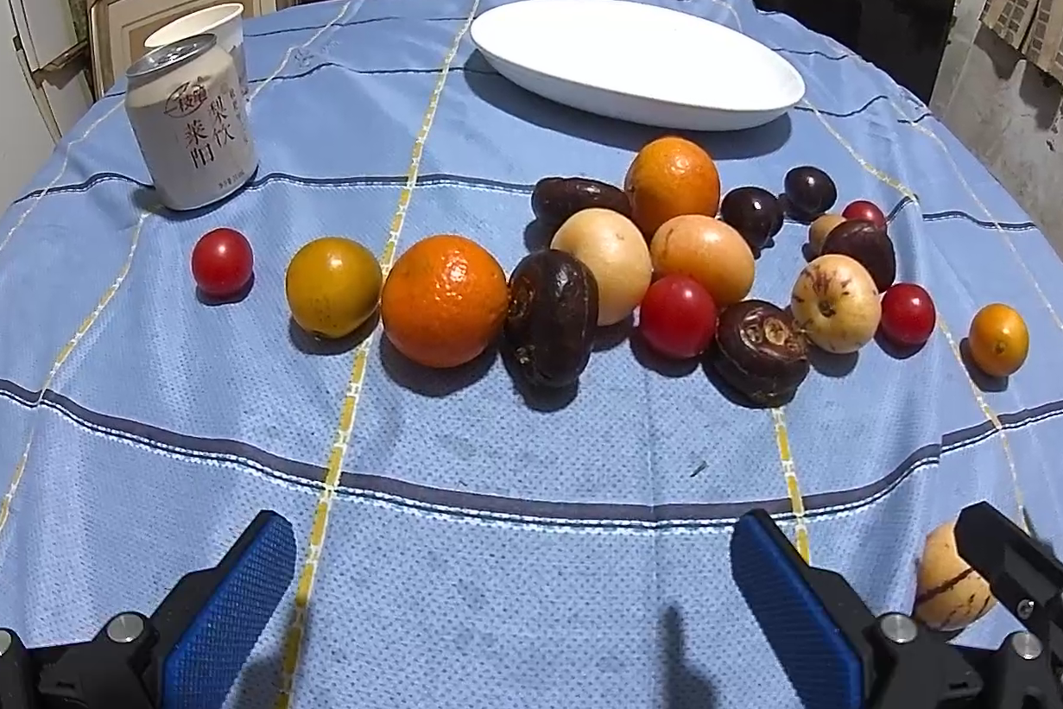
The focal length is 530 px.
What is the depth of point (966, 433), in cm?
17.5
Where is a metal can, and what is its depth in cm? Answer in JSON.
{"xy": [185, 105], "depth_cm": 20.3}
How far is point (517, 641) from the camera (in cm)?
13.5
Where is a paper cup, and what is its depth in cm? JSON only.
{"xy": [218, 20], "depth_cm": 26.2}
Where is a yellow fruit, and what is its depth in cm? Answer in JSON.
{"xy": [334, 276], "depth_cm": 17.9}
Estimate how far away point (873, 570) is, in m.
0.137
